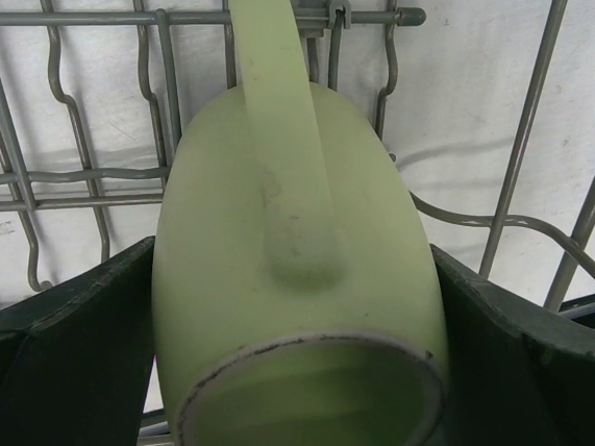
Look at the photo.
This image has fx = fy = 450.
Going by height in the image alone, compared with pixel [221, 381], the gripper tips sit higher.
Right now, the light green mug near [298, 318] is 6.7 centimetres from the gripper tips.
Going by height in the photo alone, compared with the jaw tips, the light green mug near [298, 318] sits lower.
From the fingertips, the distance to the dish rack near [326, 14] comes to 8.3 centimetres.
